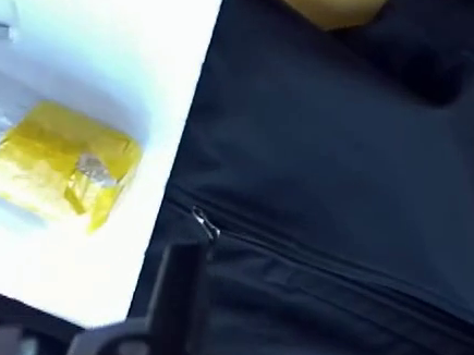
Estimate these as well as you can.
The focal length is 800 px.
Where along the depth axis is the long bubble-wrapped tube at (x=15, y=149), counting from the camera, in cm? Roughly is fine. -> Estimated at 51 cm.
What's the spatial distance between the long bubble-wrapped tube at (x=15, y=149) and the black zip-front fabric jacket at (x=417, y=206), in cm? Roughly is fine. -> Around 27 cm.
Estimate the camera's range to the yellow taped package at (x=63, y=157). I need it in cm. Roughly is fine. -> Around 51 cm.
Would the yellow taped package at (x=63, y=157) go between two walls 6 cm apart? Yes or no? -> No
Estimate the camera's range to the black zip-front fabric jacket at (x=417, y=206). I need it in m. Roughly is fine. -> The camera is 0.54 m from the black zip-front fabric jacket at (x=417, y=206).
